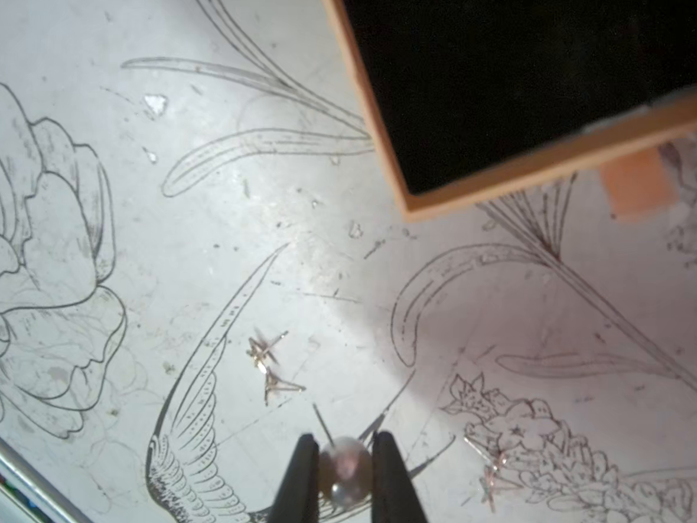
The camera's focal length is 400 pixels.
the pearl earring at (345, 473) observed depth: 9.4 cm
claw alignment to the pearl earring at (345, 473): left: 0.0 cm, then down: 0.2 cm
